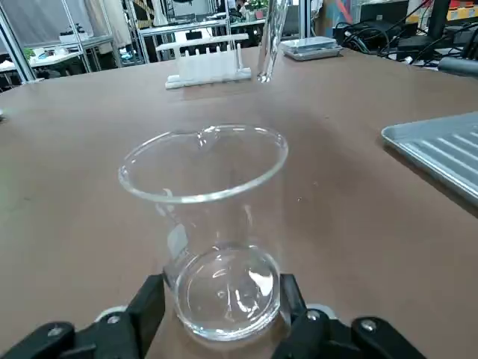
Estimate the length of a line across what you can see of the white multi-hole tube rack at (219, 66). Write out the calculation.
Physical size ≈ 10.3 cm
Edge pixels: (201, 39), (207, 83)
Size in pixels = sqrt((207 - 201)^2 + (83 - 39)^2) = 44 px
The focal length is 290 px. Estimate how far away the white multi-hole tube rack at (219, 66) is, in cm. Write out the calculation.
Depth = focal length * physical size / size in pixels = 290 * 10.3 / 44 = 67.9 cm
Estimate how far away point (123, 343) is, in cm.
8.4
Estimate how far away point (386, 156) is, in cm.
30.7
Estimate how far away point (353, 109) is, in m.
0.444
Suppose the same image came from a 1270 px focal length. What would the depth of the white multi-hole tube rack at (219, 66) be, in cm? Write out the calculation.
Depth = focal length * physical size / size in pixels = 1270 * 10.3 / 44 = 297.3 cm
